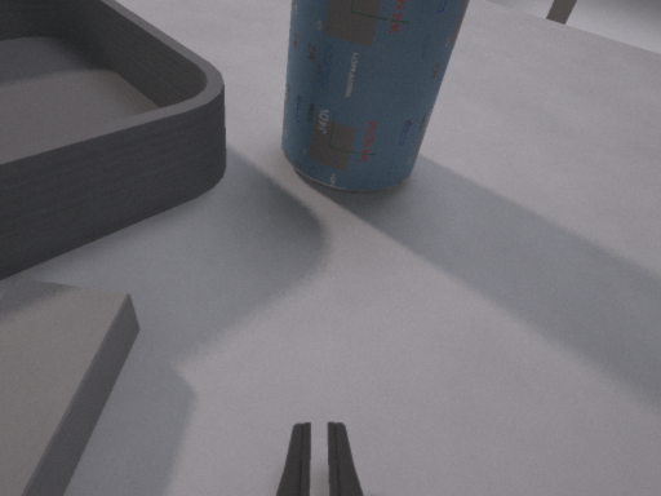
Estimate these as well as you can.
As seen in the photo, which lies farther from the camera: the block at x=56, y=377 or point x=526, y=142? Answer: Point x=526, y=142
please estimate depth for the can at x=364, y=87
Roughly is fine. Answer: 6 inches
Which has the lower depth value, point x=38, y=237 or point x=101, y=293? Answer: Point x=101, y=293
